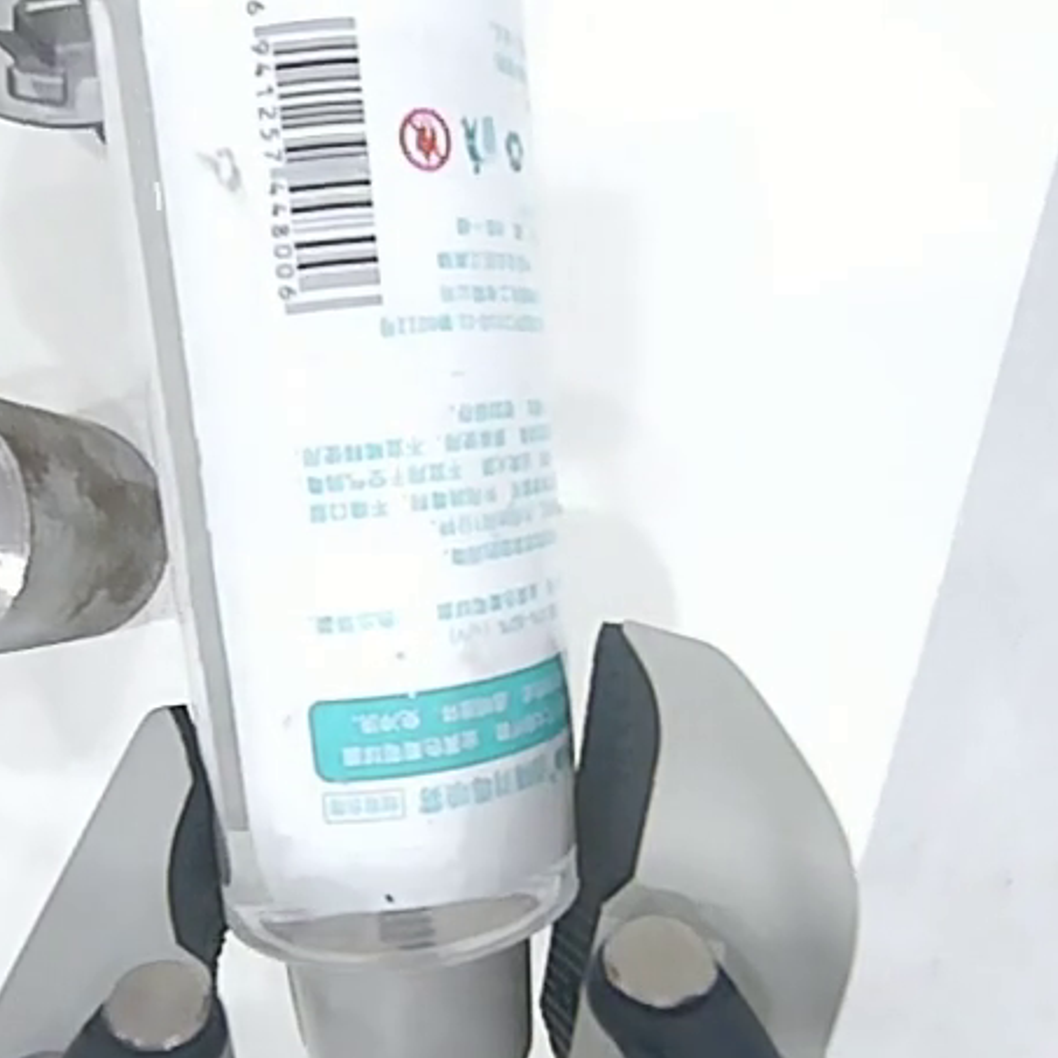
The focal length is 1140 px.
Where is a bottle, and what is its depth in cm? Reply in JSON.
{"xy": [302, 12], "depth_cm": 8.9}
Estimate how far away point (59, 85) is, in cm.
13.2
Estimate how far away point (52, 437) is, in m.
0.159
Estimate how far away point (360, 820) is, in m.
0.097
